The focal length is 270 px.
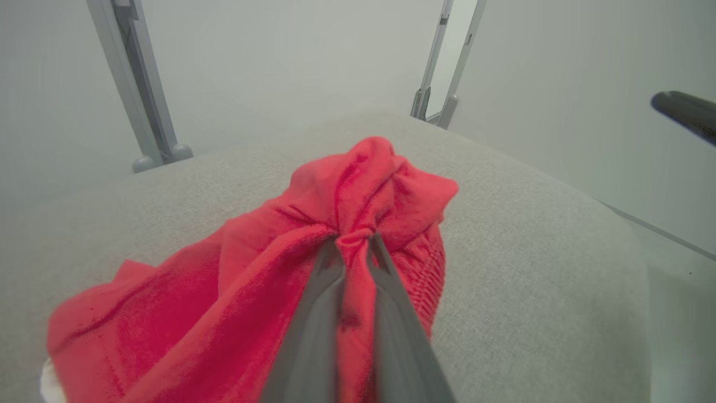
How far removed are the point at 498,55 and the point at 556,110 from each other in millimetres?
273

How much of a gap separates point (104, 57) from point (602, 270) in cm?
75.6

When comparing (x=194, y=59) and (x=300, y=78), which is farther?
(x=300, y=78)

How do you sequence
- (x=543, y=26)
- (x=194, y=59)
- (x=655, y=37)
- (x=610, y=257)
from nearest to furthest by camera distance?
1. (x=610, y=257)
2. (x=194, y=59)
3. (x=655, y=37)
4. (x=543, y=26)

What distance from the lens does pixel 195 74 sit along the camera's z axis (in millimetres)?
538

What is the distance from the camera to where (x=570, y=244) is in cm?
31.3

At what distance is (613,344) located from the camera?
225 millimetres

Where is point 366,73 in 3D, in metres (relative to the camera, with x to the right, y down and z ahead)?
(0.023, -0.457, 0.892)

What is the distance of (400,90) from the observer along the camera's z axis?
1.094 meters

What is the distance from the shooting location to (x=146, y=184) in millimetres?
274

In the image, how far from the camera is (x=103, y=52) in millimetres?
416

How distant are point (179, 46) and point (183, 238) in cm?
46.7

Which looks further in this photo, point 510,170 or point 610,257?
point 510,170

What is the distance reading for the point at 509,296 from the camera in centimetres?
24.1

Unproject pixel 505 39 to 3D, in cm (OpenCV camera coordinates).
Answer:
(49.0, -58.3, 90.3)

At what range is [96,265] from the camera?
0.191 m

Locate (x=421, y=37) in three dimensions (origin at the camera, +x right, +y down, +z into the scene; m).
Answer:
(0.229, -0.649, 1.002)

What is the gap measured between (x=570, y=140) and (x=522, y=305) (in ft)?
2.970

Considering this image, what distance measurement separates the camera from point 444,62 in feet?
3.563

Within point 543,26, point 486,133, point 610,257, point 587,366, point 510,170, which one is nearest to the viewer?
point 587,366

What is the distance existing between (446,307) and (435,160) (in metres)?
0.251

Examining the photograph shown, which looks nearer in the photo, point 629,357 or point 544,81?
point 629,357

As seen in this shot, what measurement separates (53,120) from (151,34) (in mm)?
209
